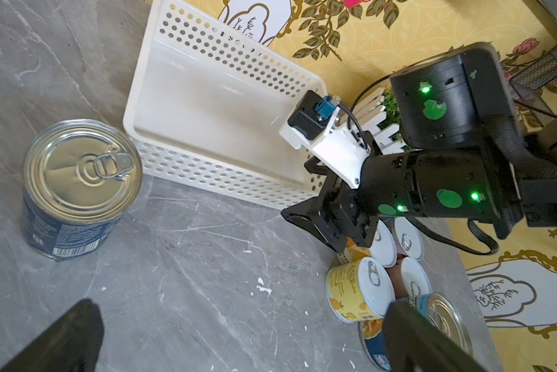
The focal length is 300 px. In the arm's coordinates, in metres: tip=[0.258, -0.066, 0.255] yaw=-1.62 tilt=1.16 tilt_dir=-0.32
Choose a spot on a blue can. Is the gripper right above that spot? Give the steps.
Blue can: at (82, 162)
Where the gripper would land: (92, 352)
Gap right in the image ≈ -0.057 m
Gap up in the image ≈ 0.115 m
Image right, in the arm's axes = (cos(yaw), sin(yaw)) = (cos(-1.62), sin(-1.62)) = (-0.049, -0.999)
Image up, in the arm's axes = (-sin(yaw), cos(yaw)) = (0.999, -0.049)
Move = gap right * image right + gap up * image up = -0.057 * (-0.049, -0.999) + 0.115 * (0.999, -0.049) = (0.118, 0.051) m
New position = tip + move = (0.258, -0.066) + (0.118, 0.051) = (0.376, -0.015) m
Length of the move = sqrt(0.118^2 + 0.051^2) = 0.129 m
Lined up (within 0.02 m)? 0.129 >= 0.02, so no
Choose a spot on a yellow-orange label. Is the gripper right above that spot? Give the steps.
Yellow-orange label: at (349, 305)
Where the gripper would land: (92, 352)
Gap right in the image ≈ 0.323 m
Gap up in the image ≈ 0.059 m
Image right, in the arm's axes = (cos(yaw), sin(yaw)) = (cos(-1.62), sin(-1.62)) = (-0.049, -0.999)
Image up, in the arm's axes = (-sin(yaw), cos(yaw)) = (0.999, -0.049)
Move = gap right * image right + gap up * image up = 0.323 * (-0.049, -0.999) + 0.059 * (0.999, -0.049) = (0.043, -0.326) m
New position = tip + move = (0.258, -0.066) + (0.043, -0.326) = (0.301, -0.392) m
Length of the move = sqrt(0.043^2 + (-0.326)^2) = 0.329 m
Lined up (within 0.02 m)? 0.329 >= 0.02, so no
